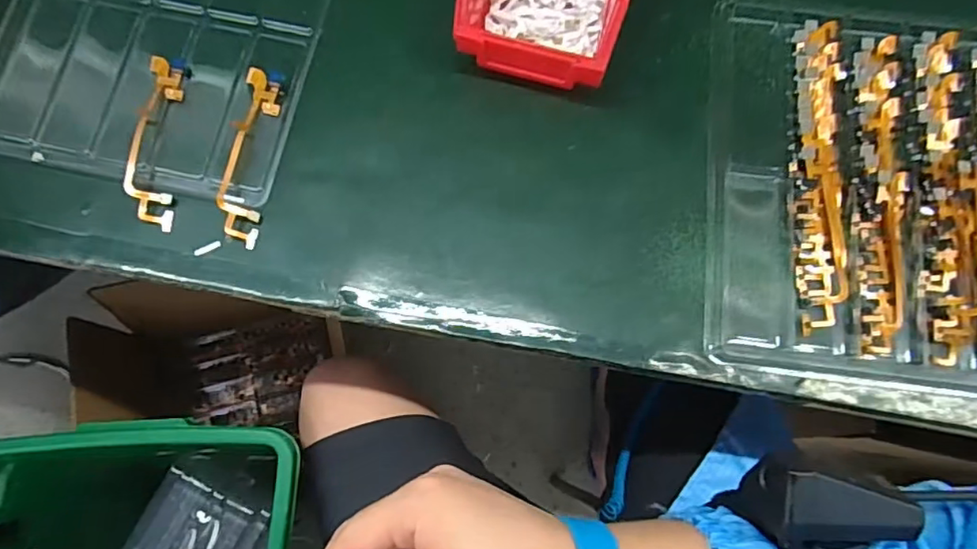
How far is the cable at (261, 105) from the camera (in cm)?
39.5
